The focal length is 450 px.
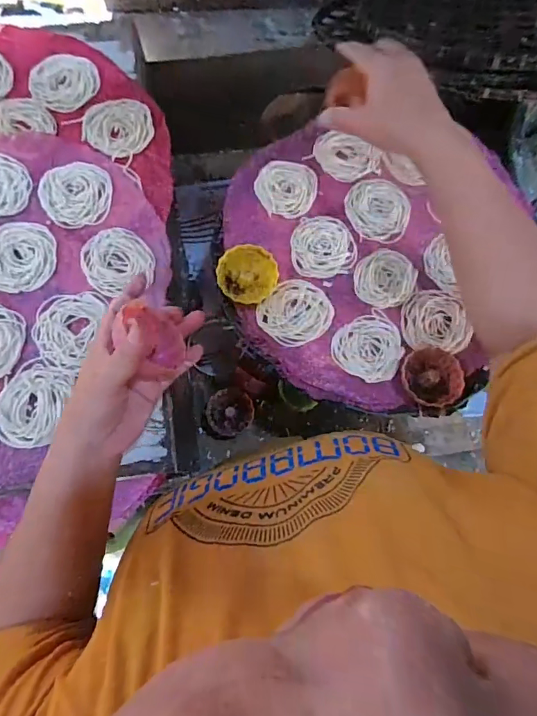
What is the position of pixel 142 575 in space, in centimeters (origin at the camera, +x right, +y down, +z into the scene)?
(-8.3, 14.4, 30.0)

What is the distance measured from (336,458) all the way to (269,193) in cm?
30.6

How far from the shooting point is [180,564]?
0.297m

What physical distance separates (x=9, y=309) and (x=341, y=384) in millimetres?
331

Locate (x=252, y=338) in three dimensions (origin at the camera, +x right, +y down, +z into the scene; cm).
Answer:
(-1.7, -2.0, 46.7)

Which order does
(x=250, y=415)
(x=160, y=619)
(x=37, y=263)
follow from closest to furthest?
(x=160, y=619)
(x=37, y=263)
(x=250, y=415)

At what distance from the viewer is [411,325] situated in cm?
48.1

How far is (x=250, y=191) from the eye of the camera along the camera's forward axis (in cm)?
50.4

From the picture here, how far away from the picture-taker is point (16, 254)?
1.446 ft

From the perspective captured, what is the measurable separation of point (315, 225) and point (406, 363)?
0.599 feet

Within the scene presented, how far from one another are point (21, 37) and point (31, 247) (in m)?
0.271

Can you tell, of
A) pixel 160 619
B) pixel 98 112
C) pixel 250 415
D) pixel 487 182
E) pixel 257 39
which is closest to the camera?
pixel 160 619

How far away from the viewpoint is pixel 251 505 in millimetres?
337

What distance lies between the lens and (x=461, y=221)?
14.69 inches

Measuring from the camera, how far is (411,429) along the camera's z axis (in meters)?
0.679

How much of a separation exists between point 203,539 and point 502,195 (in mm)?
338

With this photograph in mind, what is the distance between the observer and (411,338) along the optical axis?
478 millimetres

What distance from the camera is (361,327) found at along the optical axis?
474 mm

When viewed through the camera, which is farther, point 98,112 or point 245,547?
point 98,112

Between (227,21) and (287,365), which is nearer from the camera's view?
(287,365)

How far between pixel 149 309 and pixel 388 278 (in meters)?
0.262

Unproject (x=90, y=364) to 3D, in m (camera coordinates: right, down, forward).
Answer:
(-0.132, 0.005, 0.336)

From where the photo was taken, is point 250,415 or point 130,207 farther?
point 250,415
